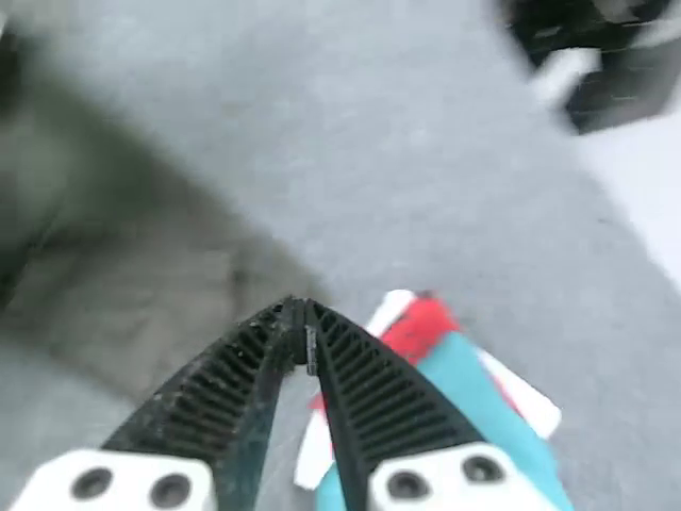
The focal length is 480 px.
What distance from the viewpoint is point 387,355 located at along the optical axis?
10.9 cm

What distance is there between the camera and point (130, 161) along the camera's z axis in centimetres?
28.6

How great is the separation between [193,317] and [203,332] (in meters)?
0.011

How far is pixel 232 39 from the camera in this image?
0.309 meters

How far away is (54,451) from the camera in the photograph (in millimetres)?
269

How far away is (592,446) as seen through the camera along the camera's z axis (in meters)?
0.402

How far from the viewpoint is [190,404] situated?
0.092 metres

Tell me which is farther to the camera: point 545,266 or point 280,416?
point 545,266

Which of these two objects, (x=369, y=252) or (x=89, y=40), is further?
(x=369, y=252)

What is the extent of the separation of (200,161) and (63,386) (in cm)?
15.1

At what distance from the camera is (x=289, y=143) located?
0.320 m

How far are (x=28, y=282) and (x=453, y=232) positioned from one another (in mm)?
277

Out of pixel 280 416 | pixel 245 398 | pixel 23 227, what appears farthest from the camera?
pixel 280 416

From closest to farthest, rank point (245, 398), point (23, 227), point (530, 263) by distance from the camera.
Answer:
point (245, 398) < point (23, 227) < point (530, 263)

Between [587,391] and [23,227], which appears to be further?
[587,391]

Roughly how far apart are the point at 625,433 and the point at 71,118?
19.02 inches

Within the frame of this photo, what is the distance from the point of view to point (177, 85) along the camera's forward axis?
0.972 ft

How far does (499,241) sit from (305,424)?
0.200 m

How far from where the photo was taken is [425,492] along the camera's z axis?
74 mm

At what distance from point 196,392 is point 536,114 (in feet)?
1.258

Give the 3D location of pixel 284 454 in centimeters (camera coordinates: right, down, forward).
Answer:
(-3.2, 13.3, 31.3)

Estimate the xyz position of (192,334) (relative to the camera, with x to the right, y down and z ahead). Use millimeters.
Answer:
(-87, 53, 296)

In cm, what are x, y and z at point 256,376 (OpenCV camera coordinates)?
(-1.6, 2.7, 10.3)
